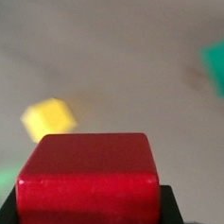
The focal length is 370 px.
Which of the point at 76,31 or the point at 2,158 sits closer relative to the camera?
the point at 76,31

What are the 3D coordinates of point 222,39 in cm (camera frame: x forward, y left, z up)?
(35.3, -10.9, 7.2)

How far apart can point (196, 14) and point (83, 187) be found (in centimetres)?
28.4

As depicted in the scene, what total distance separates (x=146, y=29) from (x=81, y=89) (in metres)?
0.173

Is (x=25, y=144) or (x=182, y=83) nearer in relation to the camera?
(x=182, y=83)

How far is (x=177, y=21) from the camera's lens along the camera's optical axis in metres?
0.386

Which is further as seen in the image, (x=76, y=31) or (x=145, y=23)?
(x=76, y=31)

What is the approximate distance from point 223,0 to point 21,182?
28.1 cm

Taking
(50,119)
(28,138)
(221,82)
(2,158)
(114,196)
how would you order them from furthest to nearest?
1. (2,158)
2. (28,138)
3. (50,119)
4. (221,82)
5. (114,196)

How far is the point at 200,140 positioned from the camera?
420 mm

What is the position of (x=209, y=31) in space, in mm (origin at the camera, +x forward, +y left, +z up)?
(361, -98, 81)

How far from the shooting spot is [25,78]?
68.1 cm

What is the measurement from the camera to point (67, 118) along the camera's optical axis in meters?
0.607

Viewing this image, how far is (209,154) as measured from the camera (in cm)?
41.9

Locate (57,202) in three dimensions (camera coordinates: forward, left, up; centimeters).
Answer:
(13.0, 1.9, -3.1)

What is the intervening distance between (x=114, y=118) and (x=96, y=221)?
39.4 cm

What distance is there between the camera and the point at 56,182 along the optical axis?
13.0 centimetres

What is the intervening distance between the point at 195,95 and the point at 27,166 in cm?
29.6

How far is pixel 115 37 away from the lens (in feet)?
1.529

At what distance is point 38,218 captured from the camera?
0.131 metres

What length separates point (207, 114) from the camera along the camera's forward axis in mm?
400

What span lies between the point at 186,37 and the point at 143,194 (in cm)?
28.4

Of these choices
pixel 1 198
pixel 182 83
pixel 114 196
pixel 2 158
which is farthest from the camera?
pixel 1 198
